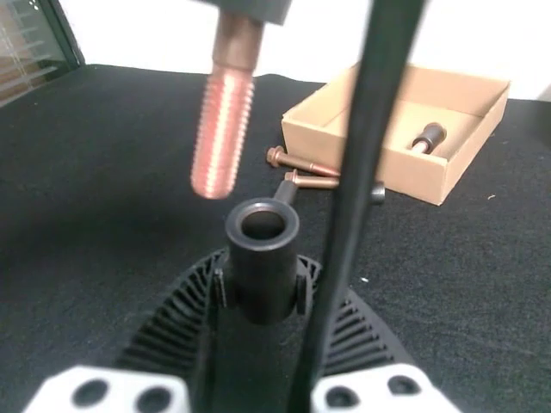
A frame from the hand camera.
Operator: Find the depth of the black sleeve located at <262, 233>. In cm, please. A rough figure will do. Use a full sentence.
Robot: The range from the camera to the black sleeve located at <262, 233> is 11 cm.
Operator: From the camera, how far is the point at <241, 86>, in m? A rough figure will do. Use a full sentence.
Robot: The range from the camera to the point at <241, 86> is 0.09 m.
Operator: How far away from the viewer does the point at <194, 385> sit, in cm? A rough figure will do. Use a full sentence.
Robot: Measured from the camera, the point at <194, 385> is 8 cm away.
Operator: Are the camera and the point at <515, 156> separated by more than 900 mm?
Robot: No.
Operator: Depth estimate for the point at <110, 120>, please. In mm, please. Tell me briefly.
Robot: The point at <110, 120> is at a depth of 488 mm.
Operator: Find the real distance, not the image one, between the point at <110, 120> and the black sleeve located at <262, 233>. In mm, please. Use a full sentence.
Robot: The black sleeve located at <262, 233> lies at a distance from the point at <110, 120> of about 439 mm.
